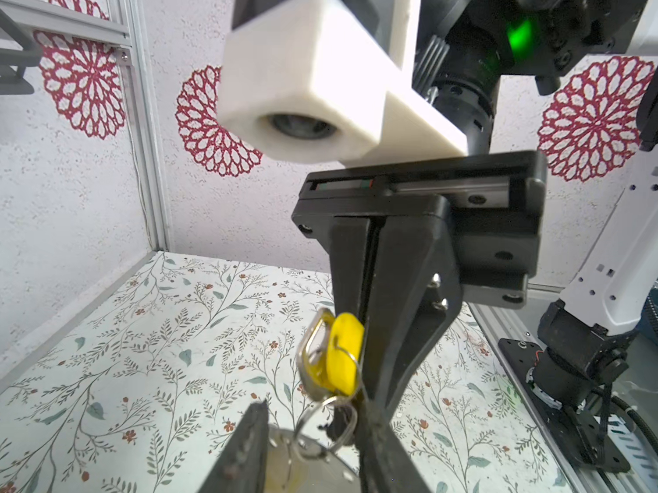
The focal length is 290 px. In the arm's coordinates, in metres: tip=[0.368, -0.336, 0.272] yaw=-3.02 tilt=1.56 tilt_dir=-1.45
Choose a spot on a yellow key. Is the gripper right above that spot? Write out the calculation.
Yellow key: at (342, 353)
Going straight down, the gripper lands at: (309, 418)
Gap right in the image ~ 0.009 m
Gap up in the image ~ 0.009 m
Image right, in the arm's axes = (cos(yaw), sin(yaw)) = (cos(-3.02), sin(-3.02)) = (-0.993, -0.121)
Image up, in the arm's axes = (-sin(yaw), cos(yaw)) = (0.121, -0.993)
Move = gap right * image right + gap up * image up = 0.009 * (-0.993, -0.121) + 0.009 * (0.121, -0.993) = (-0.008, -0.010) m
Target = tip + move = (0.368, -0.336) + (-0.008, -0.010) = (0.360, -0.346) m
Distance to move = sqrt((-0.008)**2 + (-0.010)**2) = 0.013 m
Lined up (within 0.02 m)? 0.013 < 0.02, so yes
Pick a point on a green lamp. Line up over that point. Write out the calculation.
Green lamp: at (519, 32)
Going straight down, the gripper lands at: (309, 418)
Gap right in the image ~ 0.103 m
Gap up in the image ~ 0.120 m
Image right, in the arm's axes = (cos(yaw), sin(yaw)) = (cos(-3.02), sin(-3.02)) = (-0.993, -0.121)
Image up, in the arm's axes = (-sin(yaw), cos(yaw)) = (0.121, -0.993)
Move = gap right * image right + gap up * image up = 0.103 * (-0.993, -0.121) + 0.120 * (0.121, -0.993) = (-0.088, -0.132) m
Target = tip + move = (0.368, -0.336) + (-0.088, -0.132) = (0.280, -0.468) m
Distance to move = sqrt((-0.088)**2 + (-0.132)**2) = 0.159 m
Lined up before moving (within 0.02 m)? 0.159 >= 0.02, so no
